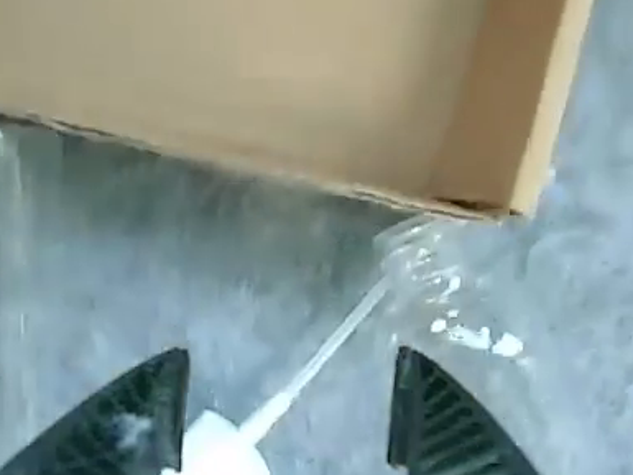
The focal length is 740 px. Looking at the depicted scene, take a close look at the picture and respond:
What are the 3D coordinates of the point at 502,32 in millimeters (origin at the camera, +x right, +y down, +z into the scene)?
(43, -48, 177)

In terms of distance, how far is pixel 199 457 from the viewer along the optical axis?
17.5 cm

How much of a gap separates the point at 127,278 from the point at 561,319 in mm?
113

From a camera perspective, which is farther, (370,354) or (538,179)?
(370,354)

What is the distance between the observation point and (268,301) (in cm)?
18.9

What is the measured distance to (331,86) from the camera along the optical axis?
0.184 m

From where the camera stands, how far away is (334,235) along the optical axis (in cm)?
19.0

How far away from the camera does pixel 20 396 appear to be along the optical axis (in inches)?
7.18

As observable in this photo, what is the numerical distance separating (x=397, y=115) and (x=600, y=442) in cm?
10.2

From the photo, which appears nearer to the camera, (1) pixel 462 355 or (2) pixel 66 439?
(2) pixel 66 439

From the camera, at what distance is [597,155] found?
0.654ft

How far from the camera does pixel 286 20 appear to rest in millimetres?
182

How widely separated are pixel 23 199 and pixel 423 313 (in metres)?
0.105

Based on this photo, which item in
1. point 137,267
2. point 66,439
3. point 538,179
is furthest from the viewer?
point 137,267

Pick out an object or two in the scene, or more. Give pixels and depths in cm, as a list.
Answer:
- cardboard box [561,4]: 15.3 cm

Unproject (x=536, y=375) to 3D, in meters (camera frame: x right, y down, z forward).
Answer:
(0.057, 0.036, 0.200)

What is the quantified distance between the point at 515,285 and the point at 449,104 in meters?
0.050

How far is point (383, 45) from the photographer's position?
7.31 inches
